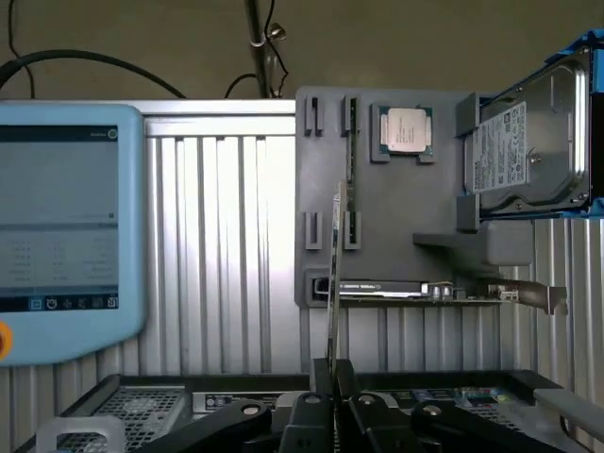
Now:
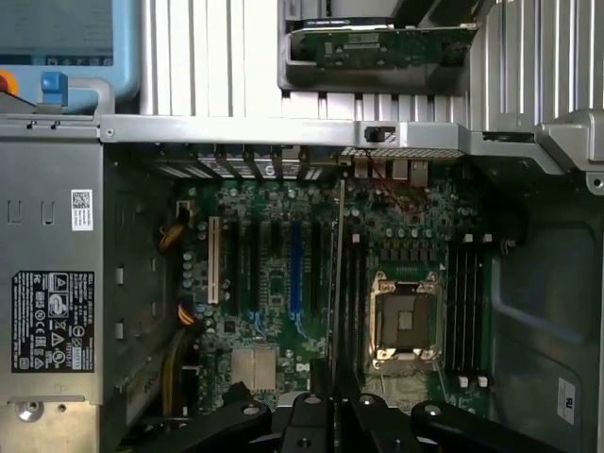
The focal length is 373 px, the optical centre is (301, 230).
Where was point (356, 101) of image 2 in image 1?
[379, 319]
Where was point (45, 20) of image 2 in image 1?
[46, 257]
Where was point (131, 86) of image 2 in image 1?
[137, 327]
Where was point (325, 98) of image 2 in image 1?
[346, 314]
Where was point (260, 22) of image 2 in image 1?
[277, 235]
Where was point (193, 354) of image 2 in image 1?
out of view
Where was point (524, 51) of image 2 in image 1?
[556, 259]
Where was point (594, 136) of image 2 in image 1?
out of view
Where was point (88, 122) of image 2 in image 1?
out of view
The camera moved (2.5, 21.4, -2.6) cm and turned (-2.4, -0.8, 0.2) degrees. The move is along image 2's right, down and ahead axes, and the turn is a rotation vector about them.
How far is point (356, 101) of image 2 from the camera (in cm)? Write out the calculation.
Match in image 1: (379, 319)
Lens distortion: small
Without the rotation = (379, 319) rotated by (2.4, 0.8, -0.2) degrees = (384, 303)
Shift in y = 303 − 101 = 202 px
Pixels from centre = 303 − 230 = 73 px
Depth = (focal length × move down − pixels from centre × move ahead) / shift = (373 × 21.4 − 73 × (-2.6)) / 202 = (7982.2 − (-189.8)) / 202 = 8172 / 202 = 40.5 cm
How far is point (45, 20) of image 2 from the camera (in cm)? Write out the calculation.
Match in image 1: (46, 257)
Lens distortion: small
Without the rotation = (46, 257) rotated by (2.4, 0.8, -0.2) degrees = (54, 242)
Shift in y = 242 − 20 = 222 px
Pixels from centre = 242 − 230 = 12 px
Depth = (focal length × move down − pixels from centre × move ahead) / shift = (373 × 21.4 − 12 × (-2.6)) / 222 = (7982.2 − (-31.2)) / 222 = 8013.4 / 222 = 36.1 cm
